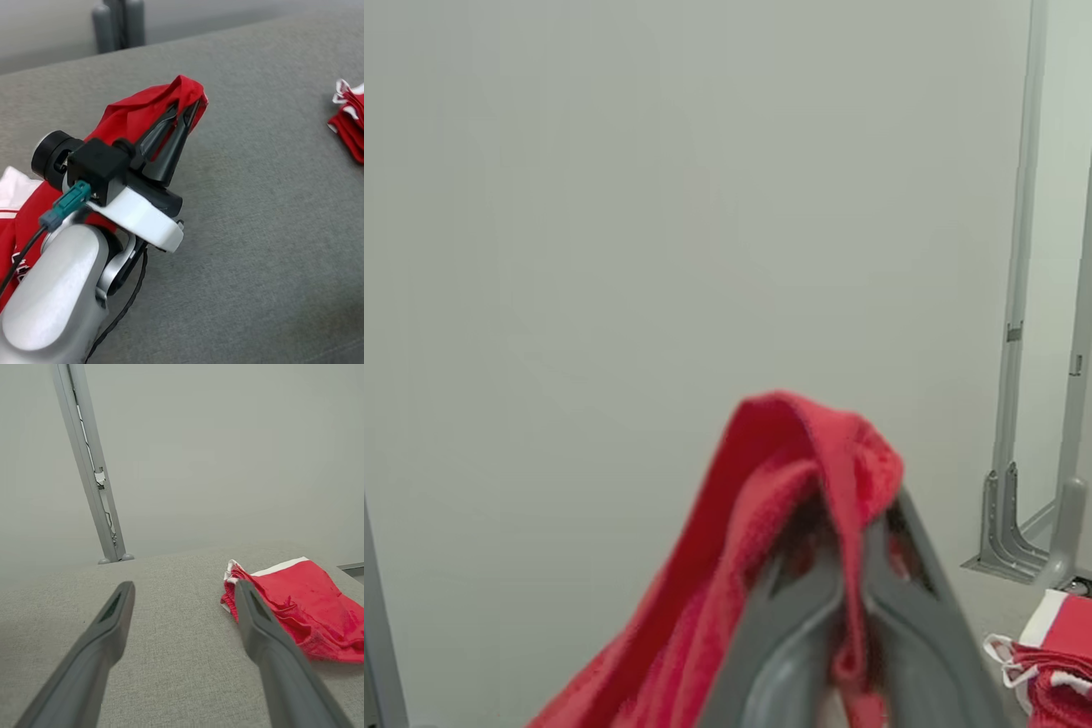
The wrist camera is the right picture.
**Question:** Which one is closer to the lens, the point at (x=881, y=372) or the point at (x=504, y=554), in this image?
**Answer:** The nearer one is the point at (x=504, y=554).

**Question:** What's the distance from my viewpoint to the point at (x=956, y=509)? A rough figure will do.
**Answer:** About 114 cm from the camera.

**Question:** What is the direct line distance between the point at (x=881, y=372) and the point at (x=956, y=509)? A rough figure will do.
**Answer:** roughly 34 cm

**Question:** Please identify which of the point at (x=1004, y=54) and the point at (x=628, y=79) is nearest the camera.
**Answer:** The point at (x=628, y=79), it seems.

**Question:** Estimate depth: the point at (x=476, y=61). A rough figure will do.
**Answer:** 60 cm.

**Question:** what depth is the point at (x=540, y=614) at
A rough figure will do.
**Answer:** 69 cm or so.

